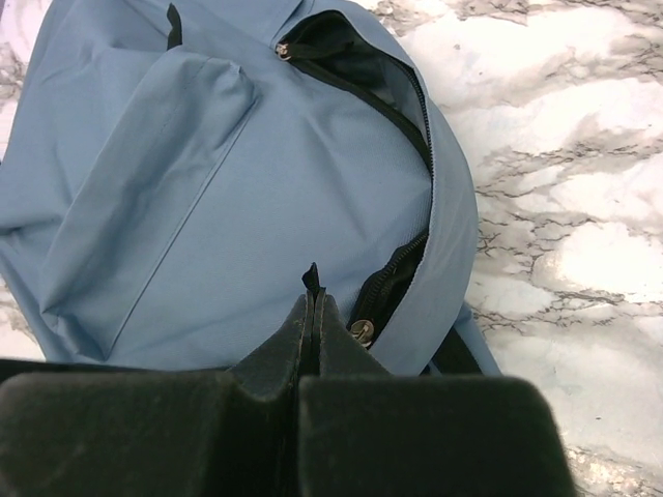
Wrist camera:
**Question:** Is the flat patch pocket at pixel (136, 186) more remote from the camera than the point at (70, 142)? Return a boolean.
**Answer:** False

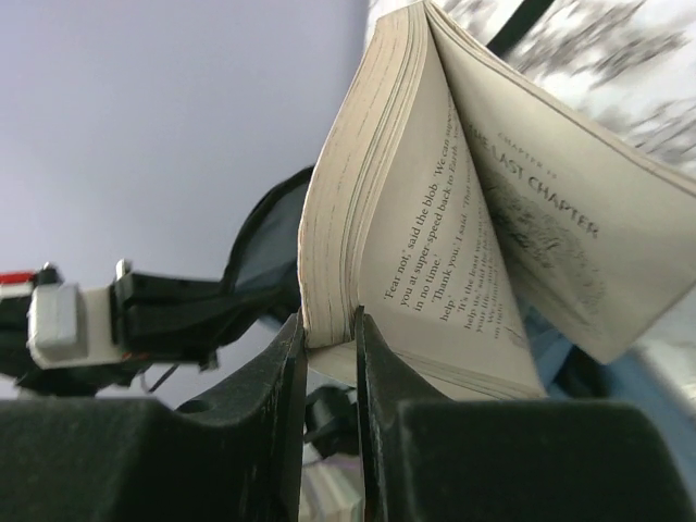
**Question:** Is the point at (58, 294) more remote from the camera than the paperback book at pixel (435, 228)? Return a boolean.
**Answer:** True

